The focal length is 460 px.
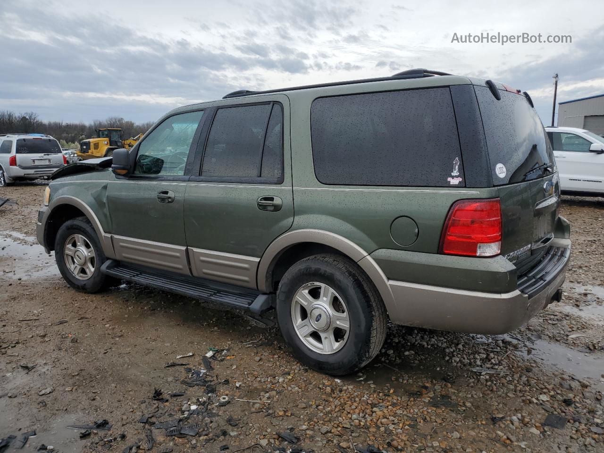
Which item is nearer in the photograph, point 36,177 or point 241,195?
point 241,195

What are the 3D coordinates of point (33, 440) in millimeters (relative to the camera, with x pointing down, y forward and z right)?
(1220, 2643, -1533)

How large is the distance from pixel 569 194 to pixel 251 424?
10.4 metres

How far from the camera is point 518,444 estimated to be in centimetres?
254

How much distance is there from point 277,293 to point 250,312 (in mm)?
1129

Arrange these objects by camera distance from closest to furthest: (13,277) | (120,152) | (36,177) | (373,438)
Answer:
(373,438)
(120,152)
(13,277)
(36,177)

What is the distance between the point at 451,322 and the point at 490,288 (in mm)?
335

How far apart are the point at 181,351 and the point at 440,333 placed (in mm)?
2170

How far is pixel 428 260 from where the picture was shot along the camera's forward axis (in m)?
2.76

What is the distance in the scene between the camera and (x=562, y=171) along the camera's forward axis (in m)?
10.4

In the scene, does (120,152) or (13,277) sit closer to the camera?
(120,152)

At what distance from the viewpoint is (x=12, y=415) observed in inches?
114

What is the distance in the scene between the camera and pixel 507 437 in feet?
8.55

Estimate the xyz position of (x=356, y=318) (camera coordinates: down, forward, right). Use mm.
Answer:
(605, 3037, 357)

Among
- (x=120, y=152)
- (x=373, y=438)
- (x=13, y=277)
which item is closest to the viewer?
(x=373, y=438)

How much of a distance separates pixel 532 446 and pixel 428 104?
2.02 meters

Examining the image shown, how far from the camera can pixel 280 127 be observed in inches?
136

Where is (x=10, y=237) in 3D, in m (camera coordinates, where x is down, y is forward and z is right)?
(0.20, 8.34, -5.24)

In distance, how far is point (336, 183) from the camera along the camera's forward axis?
123 inches

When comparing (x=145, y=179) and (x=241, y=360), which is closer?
(x=241, y=360)

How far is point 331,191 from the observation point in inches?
124

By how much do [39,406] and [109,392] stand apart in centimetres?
42

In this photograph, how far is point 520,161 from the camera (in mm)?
2953
